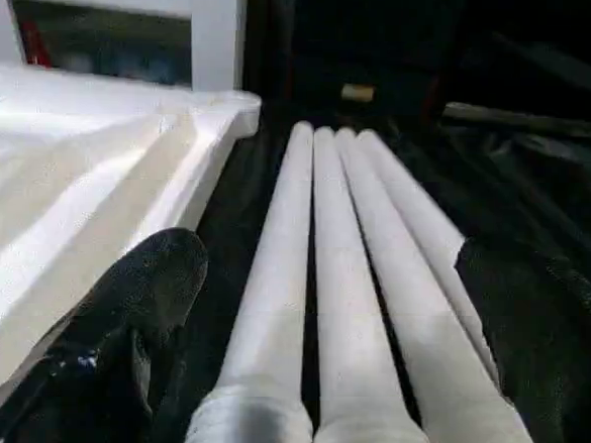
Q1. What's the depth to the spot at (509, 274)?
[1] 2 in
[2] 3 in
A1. 2

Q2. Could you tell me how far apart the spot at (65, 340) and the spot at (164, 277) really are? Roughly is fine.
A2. 1 in

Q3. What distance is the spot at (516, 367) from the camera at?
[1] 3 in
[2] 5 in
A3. 1

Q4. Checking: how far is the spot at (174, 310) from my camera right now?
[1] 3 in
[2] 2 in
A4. 1

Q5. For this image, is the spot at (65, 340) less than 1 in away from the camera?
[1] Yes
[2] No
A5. 2

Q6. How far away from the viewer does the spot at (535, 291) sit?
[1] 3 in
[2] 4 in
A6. 1

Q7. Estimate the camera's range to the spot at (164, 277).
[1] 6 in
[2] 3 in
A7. 2

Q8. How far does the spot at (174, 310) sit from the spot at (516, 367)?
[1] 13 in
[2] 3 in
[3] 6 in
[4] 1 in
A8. 2

